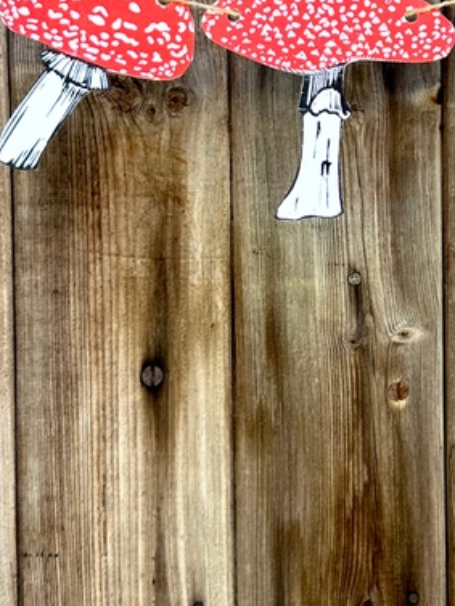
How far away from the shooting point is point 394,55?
0.85 m

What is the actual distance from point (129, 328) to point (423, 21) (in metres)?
0.39

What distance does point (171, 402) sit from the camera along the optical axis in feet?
3.21

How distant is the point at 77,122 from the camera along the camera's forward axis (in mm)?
947

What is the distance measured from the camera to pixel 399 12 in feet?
2.76

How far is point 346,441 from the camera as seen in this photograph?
0.97 meters

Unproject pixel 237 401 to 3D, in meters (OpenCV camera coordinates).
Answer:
(0.01, 0.09, 0.97)

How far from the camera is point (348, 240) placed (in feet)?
3.11

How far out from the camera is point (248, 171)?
945 mm

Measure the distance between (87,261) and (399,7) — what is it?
0.36 m

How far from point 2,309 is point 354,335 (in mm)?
325

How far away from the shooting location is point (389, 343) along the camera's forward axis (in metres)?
0.96

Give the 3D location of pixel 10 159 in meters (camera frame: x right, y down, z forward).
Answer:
(-0.19, -0.12, 0.91)

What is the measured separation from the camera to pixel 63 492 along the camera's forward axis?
3.27 feet

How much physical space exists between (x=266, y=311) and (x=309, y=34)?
0.86 ft

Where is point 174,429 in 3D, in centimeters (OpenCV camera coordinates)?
(-5, 12, 98)

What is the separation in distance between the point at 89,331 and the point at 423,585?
396 mm

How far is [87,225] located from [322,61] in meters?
0.27
